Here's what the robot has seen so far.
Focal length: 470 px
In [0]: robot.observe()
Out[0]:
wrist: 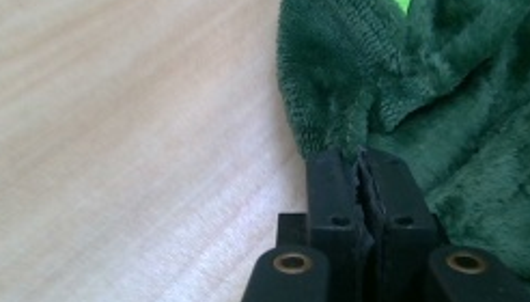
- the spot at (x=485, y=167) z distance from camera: 11.0 cm
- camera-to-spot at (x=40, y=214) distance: 14.3 cm
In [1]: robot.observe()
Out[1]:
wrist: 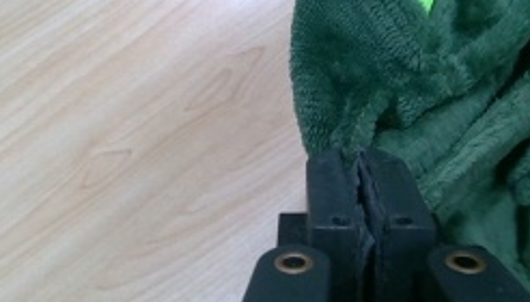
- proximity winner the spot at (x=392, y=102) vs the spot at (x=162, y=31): the spot at (x=392, y=102)
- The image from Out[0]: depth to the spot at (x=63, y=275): 13.8 cm
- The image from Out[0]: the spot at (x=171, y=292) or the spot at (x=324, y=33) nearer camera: the spot at (x=324, y=33)
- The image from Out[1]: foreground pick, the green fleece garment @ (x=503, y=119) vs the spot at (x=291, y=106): the green fleece garment @ (x=503, y=119)
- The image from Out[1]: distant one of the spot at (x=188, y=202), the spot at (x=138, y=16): the spot at (x=138, y=16)
